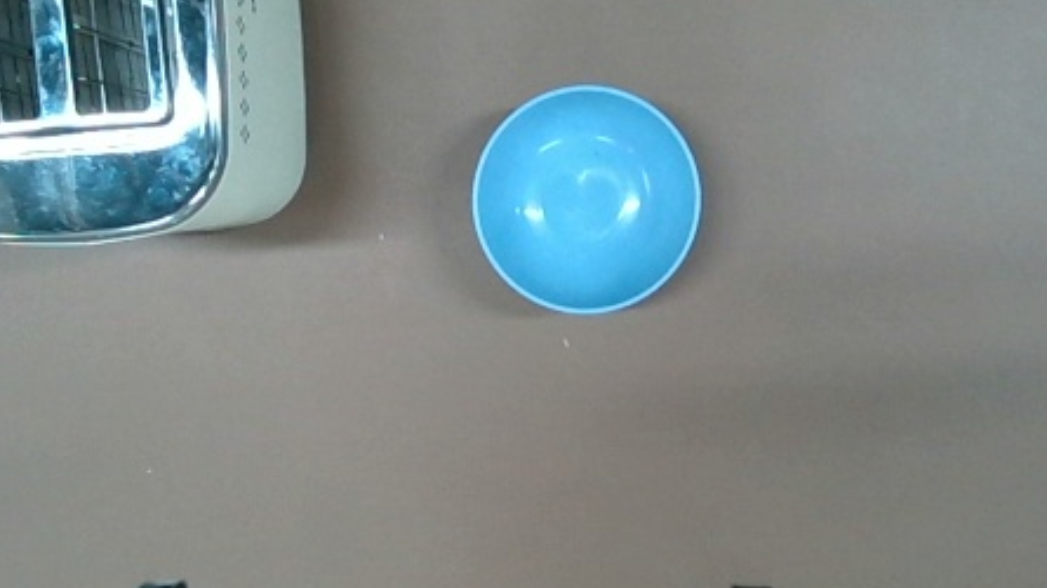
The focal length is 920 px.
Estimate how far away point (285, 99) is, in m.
0.522
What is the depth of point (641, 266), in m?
0.561
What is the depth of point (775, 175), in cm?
59.1
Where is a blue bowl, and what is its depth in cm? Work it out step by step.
Location: (589, 186)
Edges: (587, 85), (587, 313)
Size in pixels = 313 − 85 = 228 px
Real size ≈ 13.7 cm
Depth = focal length × real size / size in pixels = 920 × 13.7 / 228 = 55.3 cm
